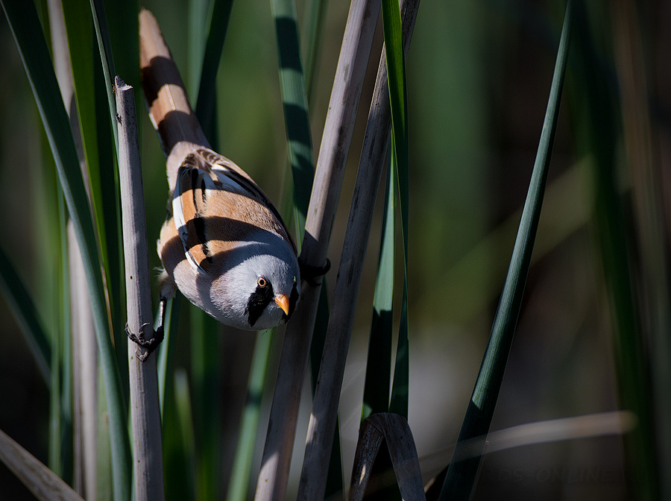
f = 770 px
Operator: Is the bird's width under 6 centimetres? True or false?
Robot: true
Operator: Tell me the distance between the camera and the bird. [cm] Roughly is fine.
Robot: 33 centimetres
